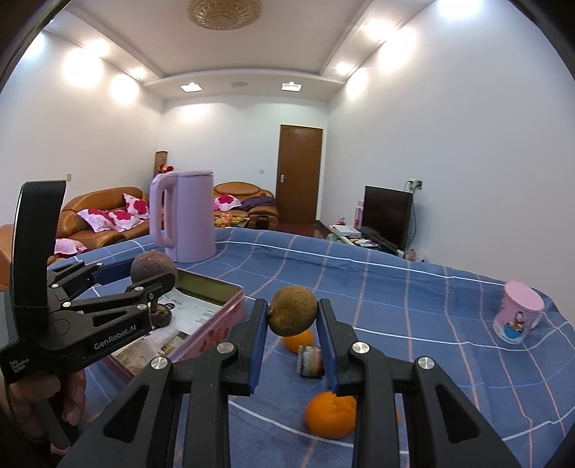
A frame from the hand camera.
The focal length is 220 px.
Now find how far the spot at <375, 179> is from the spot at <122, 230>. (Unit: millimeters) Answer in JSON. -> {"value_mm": 2877}
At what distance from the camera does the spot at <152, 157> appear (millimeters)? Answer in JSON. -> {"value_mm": 3603}
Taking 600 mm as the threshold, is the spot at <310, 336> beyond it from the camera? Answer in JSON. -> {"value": false}
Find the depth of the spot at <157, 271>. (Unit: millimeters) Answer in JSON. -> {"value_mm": 178}
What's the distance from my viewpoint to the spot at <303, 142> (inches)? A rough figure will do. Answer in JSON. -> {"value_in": 164}
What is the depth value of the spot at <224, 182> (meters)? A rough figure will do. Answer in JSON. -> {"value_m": 4.13}
